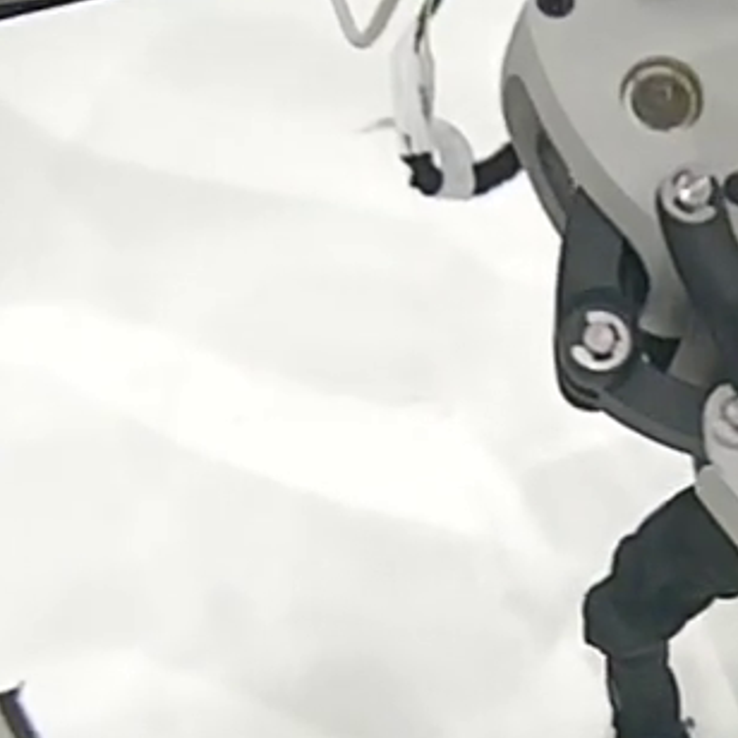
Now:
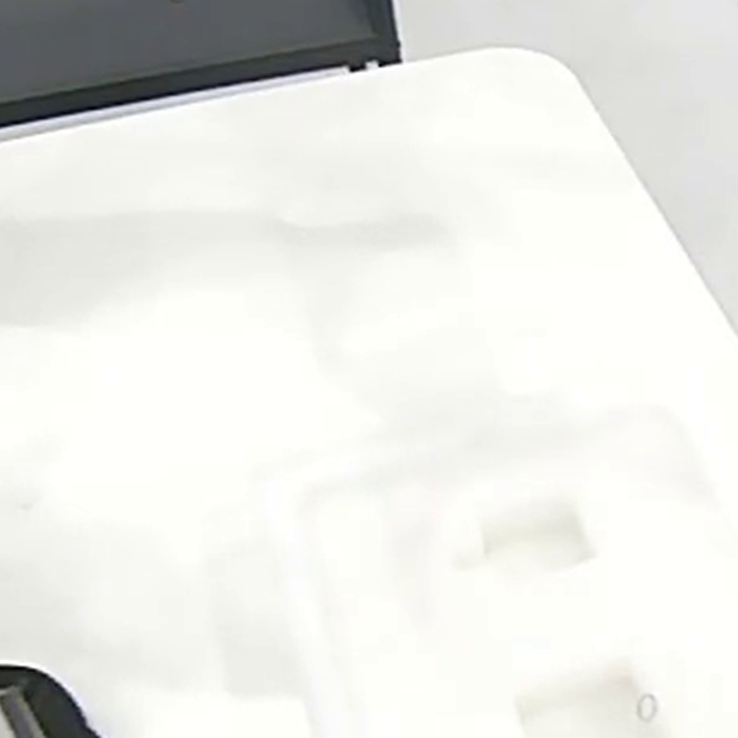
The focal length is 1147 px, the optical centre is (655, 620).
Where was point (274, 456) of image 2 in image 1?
hidden
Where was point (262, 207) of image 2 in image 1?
hidden
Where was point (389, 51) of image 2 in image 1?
out of view
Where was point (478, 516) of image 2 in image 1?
out of view
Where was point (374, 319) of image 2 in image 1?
out of view
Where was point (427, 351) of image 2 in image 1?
out of view
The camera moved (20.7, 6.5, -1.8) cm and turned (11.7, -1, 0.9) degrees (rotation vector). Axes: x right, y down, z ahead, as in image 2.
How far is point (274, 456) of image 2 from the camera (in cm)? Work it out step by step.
Match in image 1: hidden, so can't triangulate
Estimated depth ≈ 54.3 cm
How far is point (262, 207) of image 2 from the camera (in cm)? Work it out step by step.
Match in image 1: hidden, so can't triangulate
Estimated depth ≈ 64.2 cm
